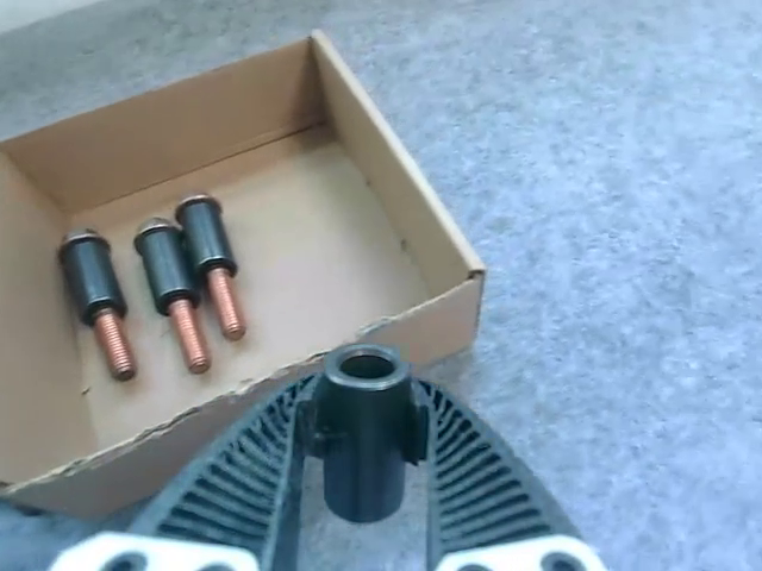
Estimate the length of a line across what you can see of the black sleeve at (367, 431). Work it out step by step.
Actual size ≈ 4.1 cm
Edges: (367, 345), (367, 522)
Size in pixels = 522 - 345 = 177 px
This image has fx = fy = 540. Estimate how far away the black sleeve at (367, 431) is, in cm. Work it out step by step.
Distance = focal length × actual size / size in pixels = 540 × 4.1 / 177 = 12.5 cm
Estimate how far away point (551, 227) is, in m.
0.238
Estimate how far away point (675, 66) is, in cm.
29.1
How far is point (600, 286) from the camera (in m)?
0.220
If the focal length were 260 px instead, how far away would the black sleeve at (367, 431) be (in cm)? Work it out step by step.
Distance = focal length × actual size / size in pixels = 260 × 4.1 / 177 = 6.0 cm
